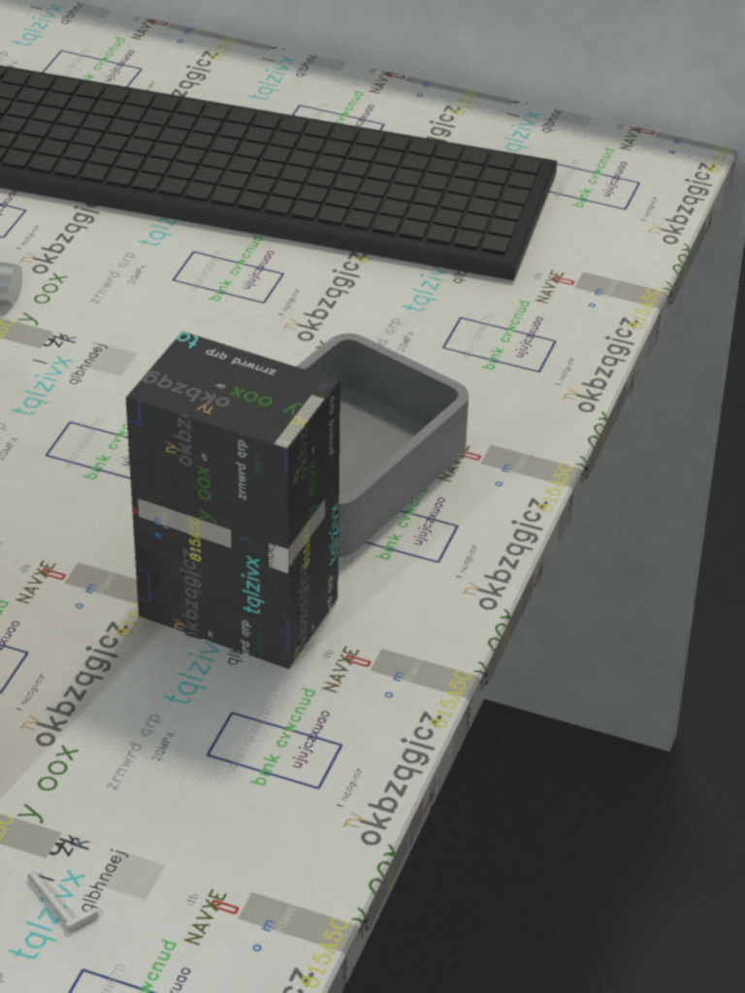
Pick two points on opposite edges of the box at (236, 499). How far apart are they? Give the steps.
Physical size: about 11.6 cm
Opposite edges: (131, 498), (338, 501)
Apparent size = sqrt((338 - 131)^2 + (501 - 498)^2) = 207 px
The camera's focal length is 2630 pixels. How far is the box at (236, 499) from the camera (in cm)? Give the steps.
Depth = focal length * physical size / apparent size = 2630 * 11.6 / 207 = 147.4 cm
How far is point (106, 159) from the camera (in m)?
1.830
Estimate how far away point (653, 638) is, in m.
2.221
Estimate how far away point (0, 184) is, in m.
1.827
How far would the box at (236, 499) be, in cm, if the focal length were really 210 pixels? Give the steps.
Depth = focal length * physical size / apparent size = 210 * 11.6 / 207 = 11.8 cm
